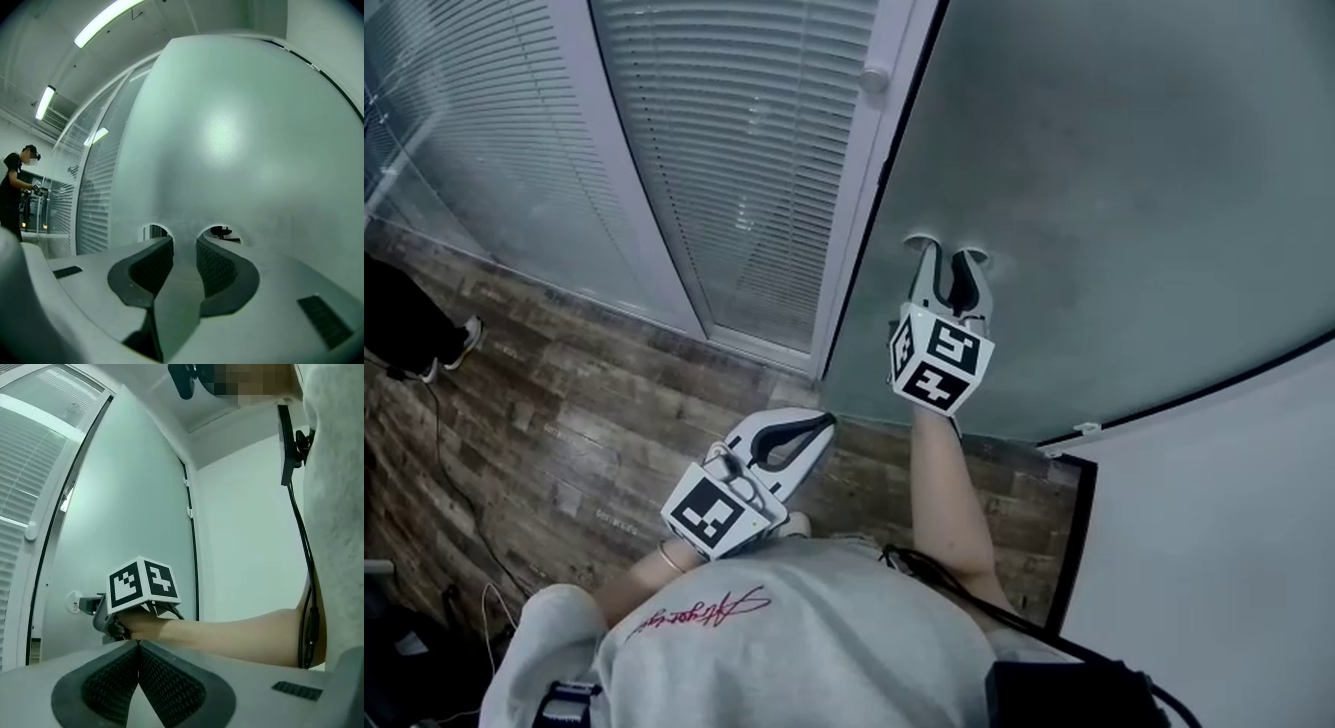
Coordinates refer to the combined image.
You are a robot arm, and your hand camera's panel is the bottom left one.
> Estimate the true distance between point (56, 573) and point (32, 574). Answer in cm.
6.9 cm
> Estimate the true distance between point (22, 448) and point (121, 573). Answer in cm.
51.9 cm
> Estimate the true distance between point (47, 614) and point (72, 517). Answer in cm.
29.6 cm
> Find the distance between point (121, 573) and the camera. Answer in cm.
19.5 cm
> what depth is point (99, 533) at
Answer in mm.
453 mm
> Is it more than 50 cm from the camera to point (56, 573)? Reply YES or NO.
NO
